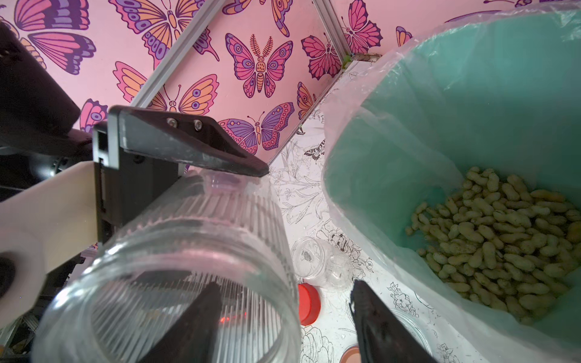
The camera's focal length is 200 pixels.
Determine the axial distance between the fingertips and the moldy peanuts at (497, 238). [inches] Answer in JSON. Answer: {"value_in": 5.9}
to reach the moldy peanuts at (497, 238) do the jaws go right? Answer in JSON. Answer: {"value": true}
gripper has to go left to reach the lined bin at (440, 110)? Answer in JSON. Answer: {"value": false}
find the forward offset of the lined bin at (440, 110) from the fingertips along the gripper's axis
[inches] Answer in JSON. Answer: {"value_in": 7.9}
